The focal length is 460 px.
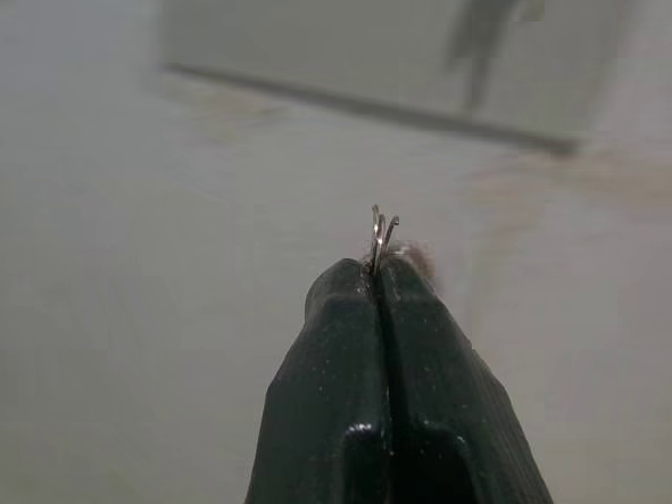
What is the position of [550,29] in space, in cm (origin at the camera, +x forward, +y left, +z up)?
(24.7, -11.5, 11.9)

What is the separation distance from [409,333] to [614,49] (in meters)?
0.25

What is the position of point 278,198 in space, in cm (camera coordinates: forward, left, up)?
(33.5, 4.2, 3.9)

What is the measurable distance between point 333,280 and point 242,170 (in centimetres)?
26.8

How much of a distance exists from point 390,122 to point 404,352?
0.803 feet

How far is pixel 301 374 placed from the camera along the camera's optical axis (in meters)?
0.06

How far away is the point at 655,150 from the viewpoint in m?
0.26

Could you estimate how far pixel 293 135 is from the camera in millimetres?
312

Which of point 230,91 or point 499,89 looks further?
point 230,91

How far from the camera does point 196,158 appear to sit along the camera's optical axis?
13.42 inches

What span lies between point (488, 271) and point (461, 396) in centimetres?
26.7

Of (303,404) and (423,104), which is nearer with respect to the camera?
(303,404)

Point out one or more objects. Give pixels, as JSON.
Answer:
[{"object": "thin metal key ring", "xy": [381, 230]}]

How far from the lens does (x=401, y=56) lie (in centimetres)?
27.2

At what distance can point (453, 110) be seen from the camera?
0.910ft

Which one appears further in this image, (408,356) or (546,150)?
(546,150)

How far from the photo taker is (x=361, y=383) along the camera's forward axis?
6.0 cm

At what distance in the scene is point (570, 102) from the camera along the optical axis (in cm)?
26.0
